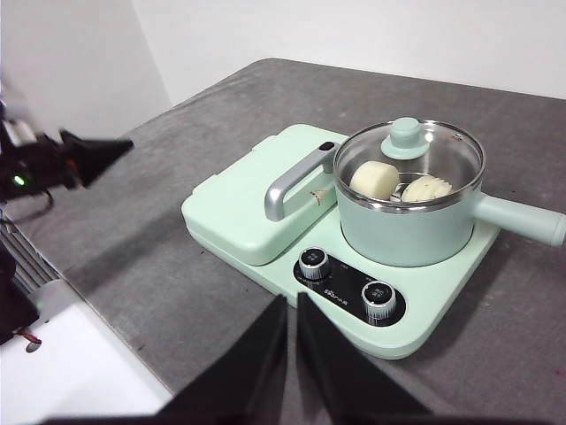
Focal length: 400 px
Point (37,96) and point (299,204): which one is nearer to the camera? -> Point (299,204)
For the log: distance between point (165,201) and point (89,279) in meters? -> 0.18 metres
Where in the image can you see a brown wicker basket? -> Brown wicker basket not found
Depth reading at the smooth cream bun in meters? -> 0.45 metres
